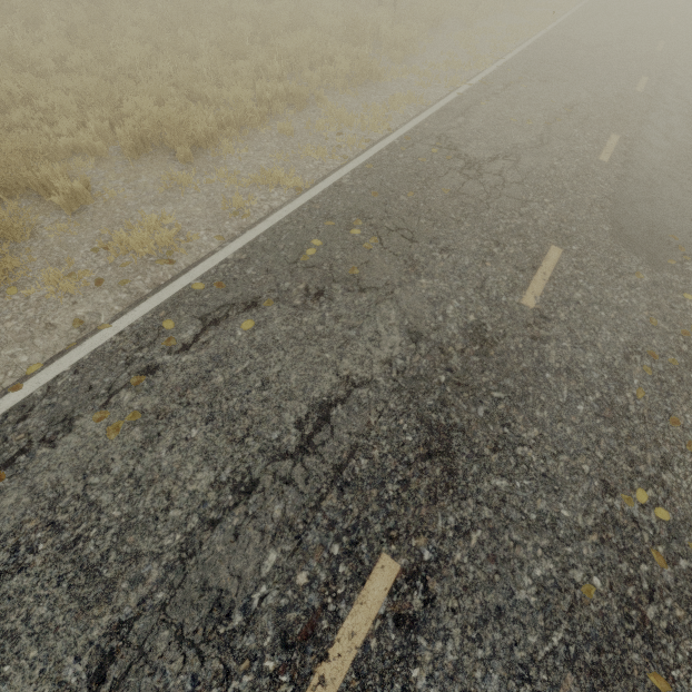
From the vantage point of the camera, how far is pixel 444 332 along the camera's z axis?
4246mm

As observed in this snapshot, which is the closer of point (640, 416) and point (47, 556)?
point (47, 556)

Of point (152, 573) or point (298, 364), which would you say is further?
point (298, 364)

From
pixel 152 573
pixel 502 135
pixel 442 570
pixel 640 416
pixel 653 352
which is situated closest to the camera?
pixel 152 573

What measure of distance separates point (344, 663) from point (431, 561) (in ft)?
3.07

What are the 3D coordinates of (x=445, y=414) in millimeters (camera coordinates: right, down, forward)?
(1019, 697, 3638)

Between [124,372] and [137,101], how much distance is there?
5.36 m

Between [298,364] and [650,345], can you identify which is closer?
[298,364]

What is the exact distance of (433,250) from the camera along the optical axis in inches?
200

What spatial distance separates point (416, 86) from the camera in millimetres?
8935

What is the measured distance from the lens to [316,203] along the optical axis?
18.2ft

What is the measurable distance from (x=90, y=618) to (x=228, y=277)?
341 centimetres

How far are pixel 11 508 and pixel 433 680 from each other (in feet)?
11.3

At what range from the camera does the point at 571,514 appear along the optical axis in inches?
127

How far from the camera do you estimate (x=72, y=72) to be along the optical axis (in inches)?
295

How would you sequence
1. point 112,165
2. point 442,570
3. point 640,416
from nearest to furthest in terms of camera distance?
point 442,570 < point 640,416 < point 112,165

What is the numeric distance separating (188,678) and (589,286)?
601 centimetres

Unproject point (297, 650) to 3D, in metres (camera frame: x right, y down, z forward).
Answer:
(-0.34, 2.13, 2.50)

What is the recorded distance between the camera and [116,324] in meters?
3.95

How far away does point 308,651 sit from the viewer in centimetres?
250

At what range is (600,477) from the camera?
3462mm

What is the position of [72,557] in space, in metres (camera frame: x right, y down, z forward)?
(-2.05, 1.59, 2.68)

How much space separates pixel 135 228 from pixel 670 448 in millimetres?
7009
